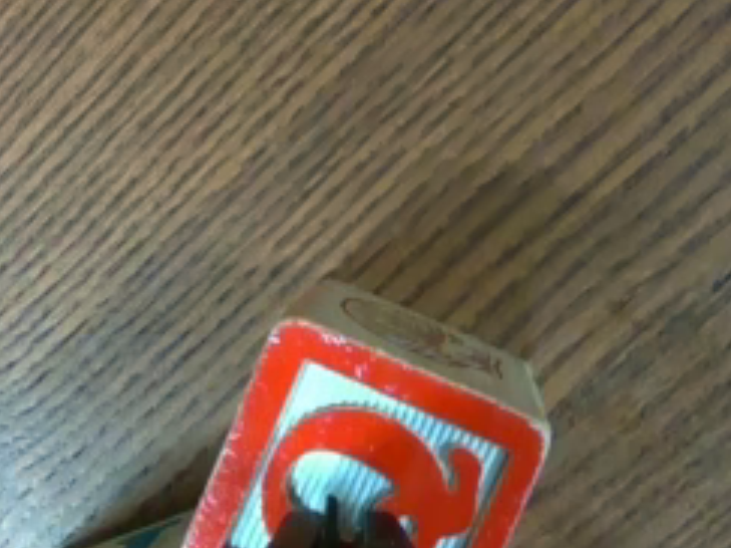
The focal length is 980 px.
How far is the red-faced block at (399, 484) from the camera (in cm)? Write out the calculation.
True size ≈ 2.9 cm
Edge pixels: (239, 417), (511, 531)
Apparent size = √((511 − 239)² + (531 − 417)²) = 295 px
Depth = focal length × true size / apparent size = 980 × 2.9 / 295 = 9.6 cm
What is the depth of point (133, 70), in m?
0.13
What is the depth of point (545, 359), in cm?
12.5
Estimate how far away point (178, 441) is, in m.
0.13
